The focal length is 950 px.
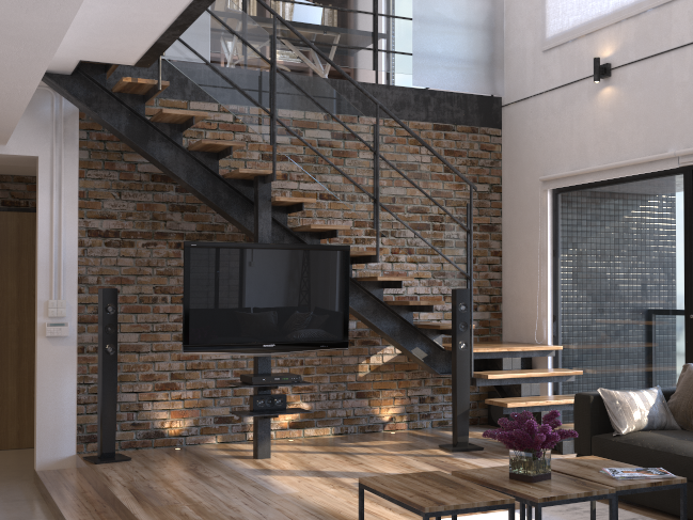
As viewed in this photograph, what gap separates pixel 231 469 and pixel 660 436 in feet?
9.19

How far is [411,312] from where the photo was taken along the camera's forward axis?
751 cm

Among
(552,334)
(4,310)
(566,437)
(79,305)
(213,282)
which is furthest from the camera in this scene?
(4,310)

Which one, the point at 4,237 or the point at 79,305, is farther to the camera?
the point at 4,237

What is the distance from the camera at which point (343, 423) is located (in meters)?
7.83

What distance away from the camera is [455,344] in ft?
23.1

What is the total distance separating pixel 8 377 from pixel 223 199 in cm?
293

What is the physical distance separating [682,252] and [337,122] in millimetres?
2606

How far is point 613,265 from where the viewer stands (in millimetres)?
7178

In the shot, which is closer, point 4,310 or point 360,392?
point 360,392

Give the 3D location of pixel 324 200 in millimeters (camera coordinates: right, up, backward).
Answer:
(-182, 492, -7822)

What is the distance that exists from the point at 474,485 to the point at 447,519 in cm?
94

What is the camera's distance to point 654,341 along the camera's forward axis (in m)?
6.75

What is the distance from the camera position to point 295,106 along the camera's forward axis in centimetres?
672

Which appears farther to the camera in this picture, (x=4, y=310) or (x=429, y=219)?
(x=4, y=310)

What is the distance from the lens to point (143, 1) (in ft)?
16.2

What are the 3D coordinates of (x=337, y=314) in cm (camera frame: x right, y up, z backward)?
(-6, -39, -681)

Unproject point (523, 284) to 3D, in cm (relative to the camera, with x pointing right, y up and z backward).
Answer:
(154, -21, -817)

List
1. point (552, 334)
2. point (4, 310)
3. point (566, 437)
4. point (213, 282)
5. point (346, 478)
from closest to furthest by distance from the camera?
point (566, 437) → point (346, 478) → point (213, 282) → point (552, 334) → point (4, 310)

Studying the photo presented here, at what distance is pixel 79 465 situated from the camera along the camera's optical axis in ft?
22.4

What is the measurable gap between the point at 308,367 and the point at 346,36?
2808mm

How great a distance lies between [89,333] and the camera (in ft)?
23.1

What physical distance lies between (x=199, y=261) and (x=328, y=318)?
1021mm
